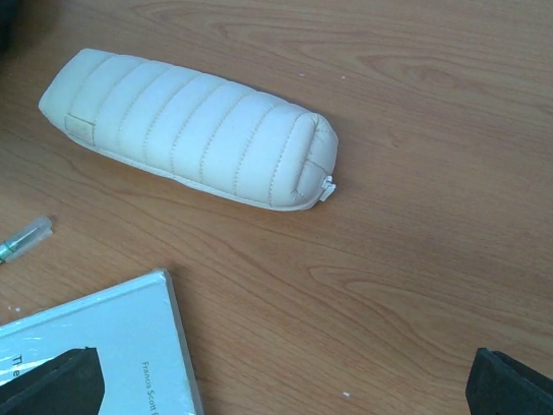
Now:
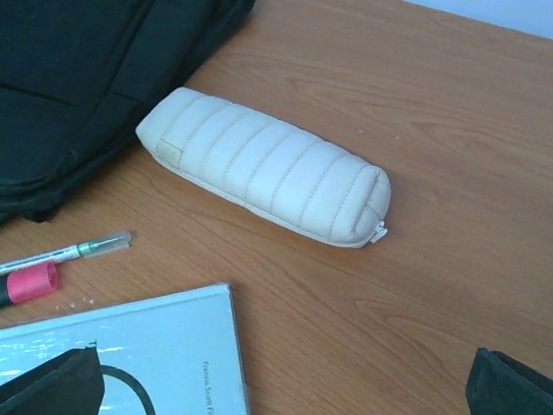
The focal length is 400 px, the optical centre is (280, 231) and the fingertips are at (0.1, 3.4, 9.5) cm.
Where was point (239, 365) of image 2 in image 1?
[184, 360]
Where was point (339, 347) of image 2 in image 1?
[295, 323]
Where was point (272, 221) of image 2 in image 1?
[207, 191]
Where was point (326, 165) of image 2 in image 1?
[258, 119]
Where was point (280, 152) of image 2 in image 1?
[204, 110]
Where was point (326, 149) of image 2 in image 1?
[258, 100]
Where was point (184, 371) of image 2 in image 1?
[123, 376]
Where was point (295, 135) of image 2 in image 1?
[222, 89]
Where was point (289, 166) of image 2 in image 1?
[215, 126]
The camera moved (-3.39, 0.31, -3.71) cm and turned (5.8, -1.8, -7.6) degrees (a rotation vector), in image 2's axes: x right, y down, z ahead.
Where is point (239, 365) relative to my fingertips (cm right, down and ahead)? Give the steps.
In image 1: (184, 360)
Lens distortion: small
Corrected for the turn = (184, 360) rotated by (-5.8, 1.8, 7.6) degrees = (174, 391)
Parallax in x = 174 - 239 = -65 px
Pixels from centre = 174 - 280 = -106 px
Depth = (focal length · move right - pixels from centre · move ahead) / parallax = (400 · (-3.39) - (-106) · (-3.71)) / (-65) = (-1356 - 393.26) / (-65) = -1749.26 / (-65) = 26.9 cm
Right of the camera = (x - centre x) · depth / focal length = (239 - 280) · 26.9 / 400 = -2.8 cm
Down from the camera = (y - centre y) · depth / focal length = (365 - 231) · 26.9 / 400 = 9.0 cm
From the fingertips = (right, down, depth) - fingertips = (-2.8, 9.0, 26.9) - (0.1, 3.4, 9.5) = (-2.9, 5.6, 17.4) cm
Between the fingers? no
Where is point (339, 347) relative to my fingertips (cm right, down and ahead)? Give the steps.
In image 1: (295, 323)
Lens distortion: small
Corrected for the turn = (295, 323) rotated by (-5.8, 1.8, 7.6) degrees = (293, 369)
Parallax in x = 293 - 339 = -46 px
Pixels from centre = 293 - 280 = 13 px
Depth = (focal length · move right - pixels from centre · move ahead) / parallax = (400 · (-3.39) - 13 · (-3.71)) / (-46) = (-1356 - (-48.23)) / (-46) = -1307.77 / (-46) = 28.4 cm
Right of the camera = (x - centre x) · depth / focal length = (339 - 280) · 28.4 / 400 = 4.2 cm
Down from the camera = (y - centre y) · depth / focal length = (347 - 231) · 28.4 / 400 = 8.2 cm
From the fingertips = (right, down, depth) - fingertips = (4.2, 8.2, 28.4) - (0.1, 3.4, 9.5) = (4.1, 4.8, 18.9) cm
Between the fingers? no
